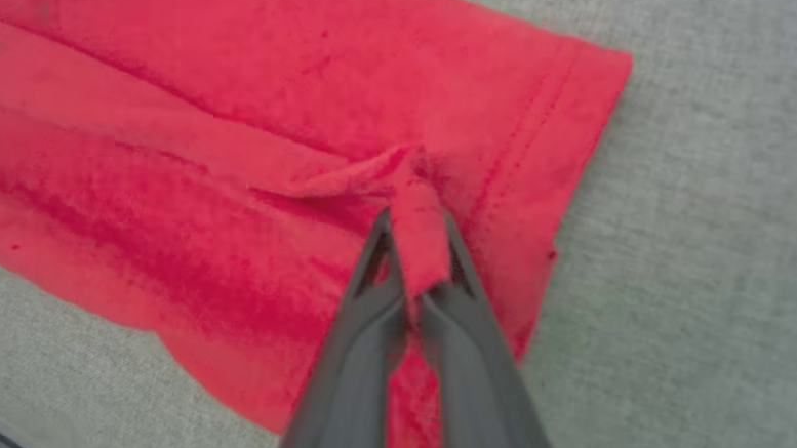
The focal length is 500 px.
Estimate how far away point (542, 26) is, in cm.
13.5
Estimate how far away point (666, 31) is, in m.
0.130
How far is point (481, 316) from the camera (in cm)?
7.5
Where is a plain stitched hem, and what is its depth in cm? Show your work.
Location: (569, 137)
Endpoints: (494, 174), (569, 202)
Apparent span = √((569 - 494)² + (202 - 174)²) = 80 px
Physical span ≈ 2.0 cm
Depth = focal length · physical span / apparent span = 500 · 2.0 / 80 = 12.5 cm
